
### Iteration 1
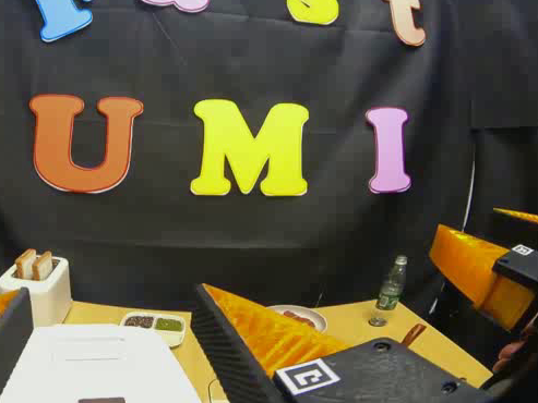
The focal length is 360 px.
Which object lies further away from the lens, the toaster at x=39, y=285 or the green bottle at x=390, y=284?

green bottle

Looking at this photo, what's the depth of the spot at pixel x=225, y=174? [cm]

92.0

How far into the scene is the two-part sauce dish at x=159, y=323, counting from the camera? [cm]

74.2

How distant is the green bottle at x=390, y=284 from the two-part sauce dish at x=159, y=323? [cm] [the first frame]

54.5


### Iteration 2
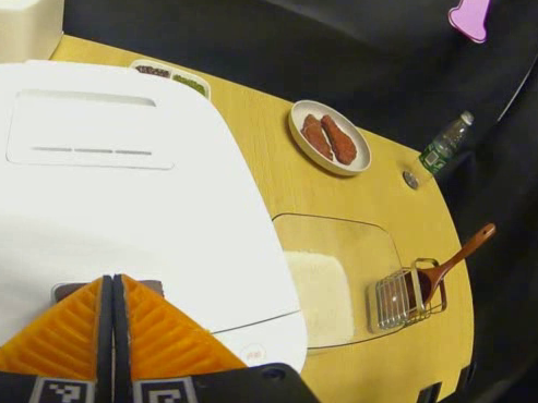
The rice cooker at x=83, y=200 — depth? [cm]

17.0

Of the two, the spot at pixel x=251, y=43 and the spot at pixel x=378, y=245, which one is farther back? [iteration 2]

spot at pixel x=251, y=43

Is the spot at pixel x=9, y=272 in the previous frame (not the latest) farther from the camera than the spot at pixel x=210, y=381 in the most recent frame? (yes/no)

Yes

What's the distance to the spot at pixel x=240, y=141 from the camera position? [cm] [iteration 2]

53.6

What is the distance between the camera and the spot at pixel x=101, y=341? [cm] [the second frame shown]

9.8

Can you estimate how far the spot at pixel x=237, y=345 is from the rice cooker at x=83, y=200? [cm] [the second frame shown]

12.2

